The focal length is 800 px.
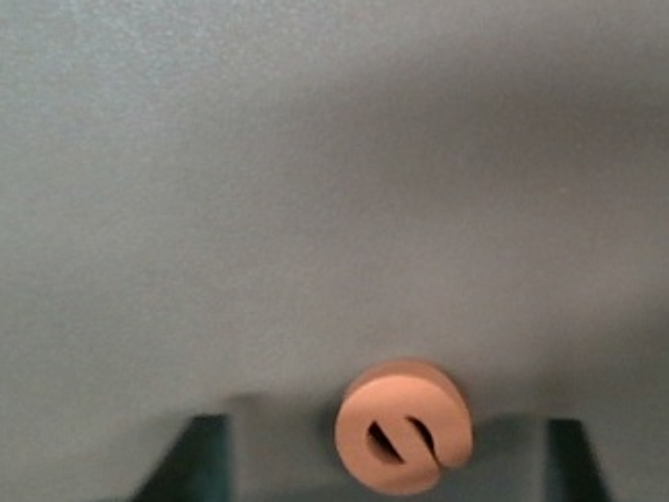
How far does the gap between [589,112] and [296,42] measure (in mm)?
57

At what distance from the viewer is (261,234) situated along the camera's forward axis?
162mm

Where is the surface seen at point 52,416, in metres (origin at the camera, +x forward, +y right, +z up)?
(0.180, -0.058, -0.034)

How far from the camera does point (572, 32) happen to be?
0.143 metres

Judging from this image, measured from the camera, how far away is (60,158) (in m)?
0.164

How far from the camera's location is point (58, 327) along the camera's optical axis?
0.571 ft

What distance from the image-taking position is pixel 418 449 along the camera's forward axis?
0.161 m

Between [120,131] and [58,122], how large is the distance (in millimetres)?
12

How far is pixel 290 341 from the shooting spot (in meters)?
0.168

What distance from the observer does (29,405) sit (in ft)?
0.590

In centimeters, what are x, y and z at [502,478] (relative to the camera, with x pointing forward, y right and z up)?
(16.9, 3.5, -4.7)

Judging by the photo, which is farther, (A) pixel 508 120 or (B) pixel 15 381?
(B) pixel 15 381

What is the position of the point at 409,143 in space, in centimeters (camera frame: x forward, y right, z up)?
(15.3, 1.5, 2.1)

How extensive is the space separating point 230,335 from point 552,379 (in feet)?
0.216

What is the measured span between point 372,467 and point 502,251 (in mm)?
50

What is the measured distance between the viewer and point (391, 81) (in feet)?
0.493

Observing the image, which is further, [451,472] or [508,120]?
[451,472]

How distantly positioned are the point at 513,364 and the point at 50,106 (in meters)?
0.105

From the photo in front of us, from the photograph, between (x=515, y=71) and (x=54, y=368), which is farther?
(x=54, y=368)

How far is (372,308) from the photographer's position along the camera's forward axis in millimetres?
163

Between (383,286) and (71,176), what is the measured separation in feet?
0.214
